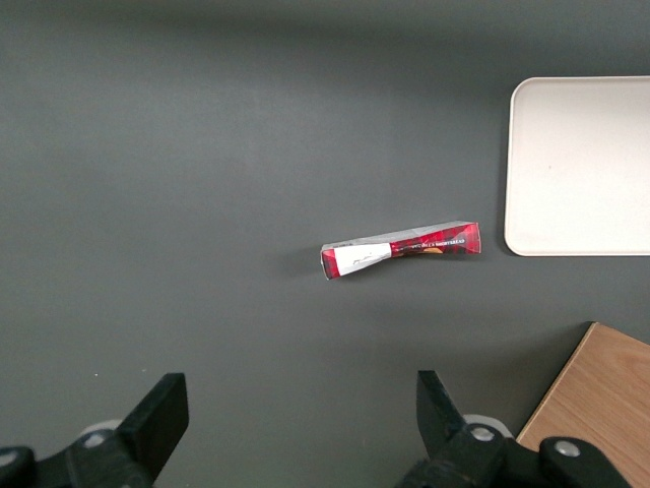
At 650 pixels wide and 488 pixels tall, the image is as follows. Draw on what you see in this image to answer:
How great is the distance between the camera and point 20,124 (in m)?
0.621

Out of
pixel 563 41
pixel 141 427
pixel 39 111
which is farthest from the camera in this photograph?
pixel 39 111

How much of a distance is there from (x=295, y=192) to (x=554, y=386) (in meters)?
0.522

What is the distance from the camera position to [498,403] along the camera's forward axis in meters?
0.657

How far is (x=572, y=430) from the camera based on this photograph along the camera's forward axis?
1.836 feet

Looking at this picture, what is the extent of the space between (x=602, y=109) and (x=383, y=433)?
61.8 cm

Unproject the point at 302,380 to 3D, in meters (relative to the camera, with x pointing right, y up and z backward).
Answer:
(-0.044, -0.221, -0.663)

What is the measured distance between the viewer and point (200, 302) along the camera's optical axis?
2.135 ft

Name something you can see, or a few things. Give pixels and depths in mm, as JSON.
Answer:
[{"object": "tray", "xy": [579, 163], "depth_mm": 597}, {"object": "box", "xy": [401, 249], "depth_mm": 515}]

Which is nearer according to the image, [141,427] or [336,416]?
[141,427]

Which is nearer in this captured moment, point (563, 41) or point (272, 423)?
point (563, 41)

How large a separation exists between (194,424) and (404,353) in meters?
0.383

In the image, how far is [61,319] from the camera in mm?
663

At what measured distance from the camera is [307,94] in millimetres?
600

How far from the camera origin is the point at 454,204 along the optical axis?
2.018ft

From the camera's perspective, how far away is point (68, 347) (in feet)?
2.195

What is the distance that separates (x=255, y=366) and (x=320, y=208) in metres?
0.286

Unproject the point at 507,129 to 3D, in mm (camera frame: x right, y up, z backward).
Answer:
(273, 182, -597)
